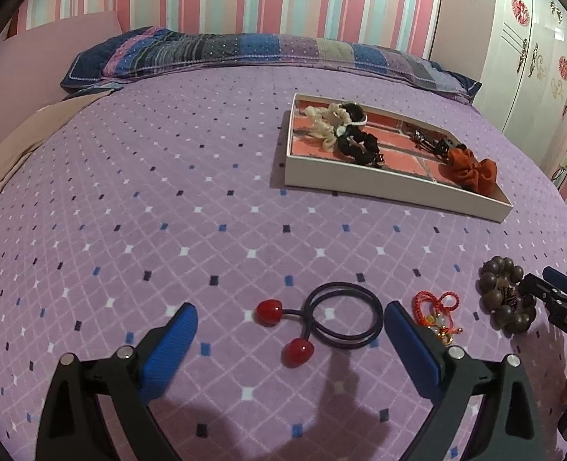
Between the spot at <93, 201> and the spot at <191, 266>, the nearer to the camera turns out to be the spot at <191, 266>.
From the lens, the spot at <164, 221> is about 19.5 cm away.
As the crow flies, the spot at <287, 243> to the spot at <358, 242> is 6.0 cm.
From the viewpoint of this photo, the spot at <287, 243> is 18.8 cm away.
